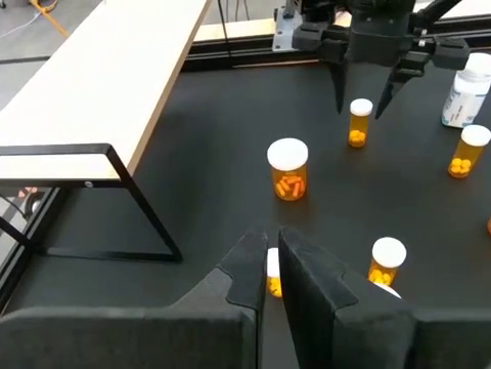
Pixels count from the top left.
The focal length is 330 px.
<question>What distance separates the white bottle at (472, 87) from the camera?</question>
<answer>39.5 centimeters</answer>
<question>I need the width of the white bottle at (472, 87).</question>
<answer>4.1 centimeters</answer>
<question>The small bottle at (359, 121) — depth?</question>
<answer>41.7 centimeters</answer>
